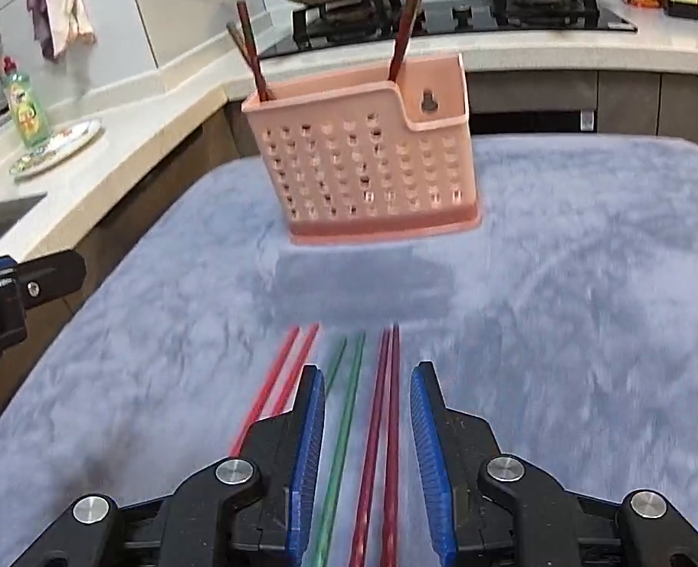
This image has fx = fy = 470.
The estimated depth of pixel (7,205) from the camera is 61.5 cm.
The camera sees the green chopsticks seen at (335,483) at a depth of 25.8 cm.
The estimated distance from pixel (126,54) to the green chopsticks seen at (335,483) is 93.3 cm.
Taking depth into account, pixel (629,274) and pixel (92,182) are 62.4 cm apart.
